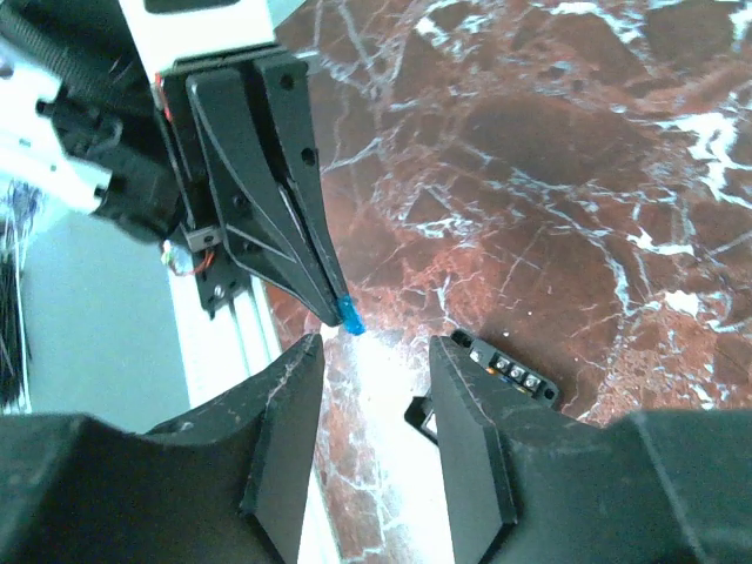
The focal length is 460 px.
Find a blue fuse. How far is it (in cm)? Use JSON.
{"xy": [354, 322], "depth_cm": 22.0}
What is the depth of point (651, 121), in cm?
35.5
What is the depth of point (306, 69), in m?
0.206
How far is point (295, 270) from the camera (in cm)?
22.8
